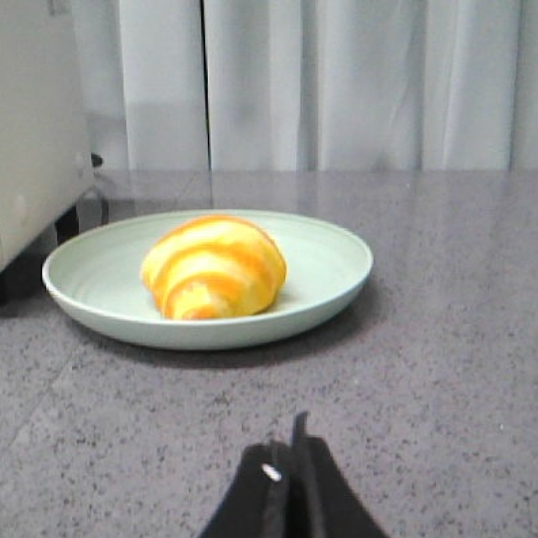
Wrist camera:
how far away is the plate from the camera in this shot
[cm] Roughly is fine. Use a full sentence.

From the lens, the plate is about 43 centimeters away.

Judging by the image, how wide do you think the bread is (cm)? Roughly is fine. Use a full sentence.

In reality, the bread is 8 centimeters wide.

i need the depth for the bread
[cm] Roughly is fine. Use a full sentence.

The bread appears at a camera distance of 35 centimeters.

